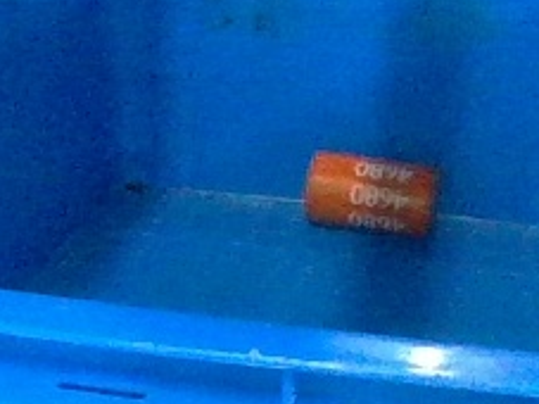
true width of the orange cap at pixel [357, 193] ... 4.3 centimetres.
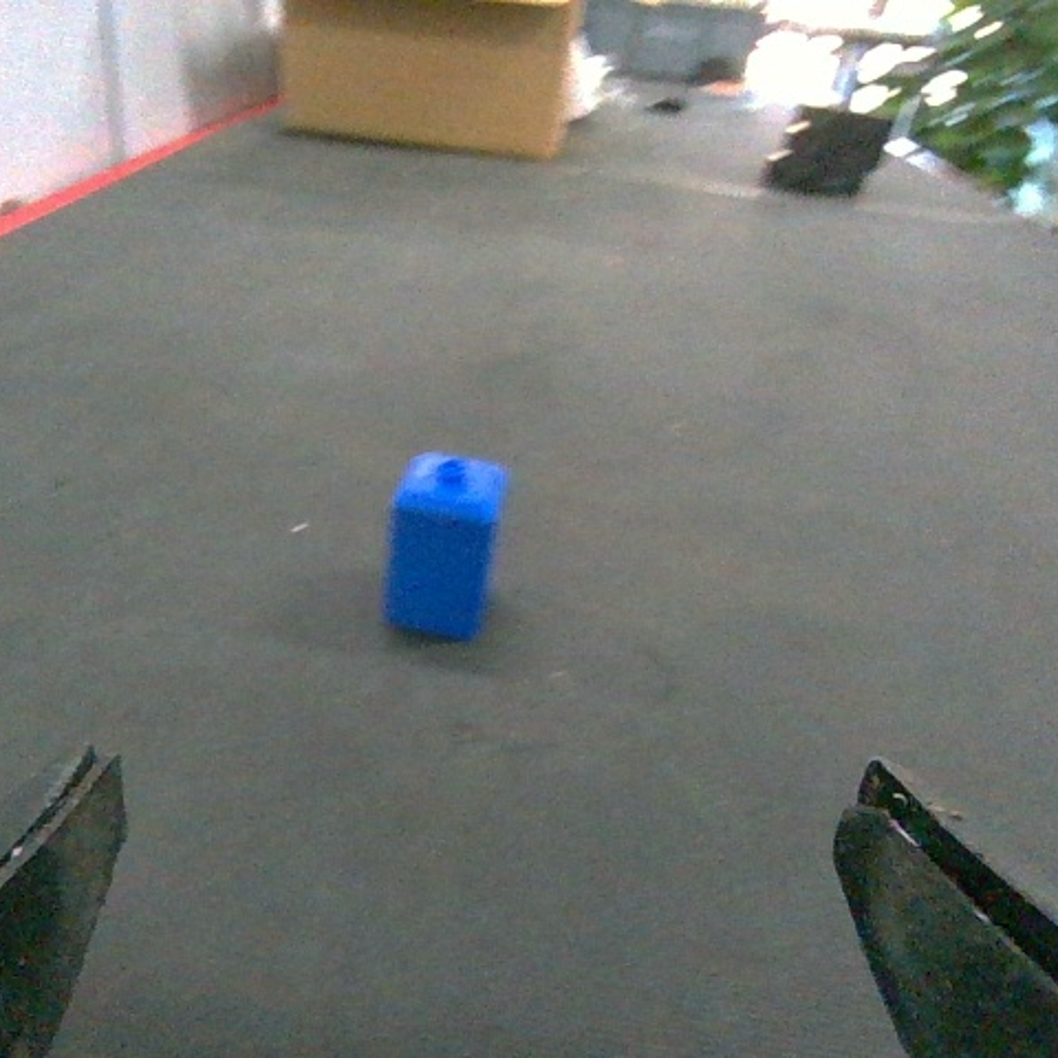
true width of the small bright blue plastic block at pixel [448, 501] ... 4.6 centimetres.
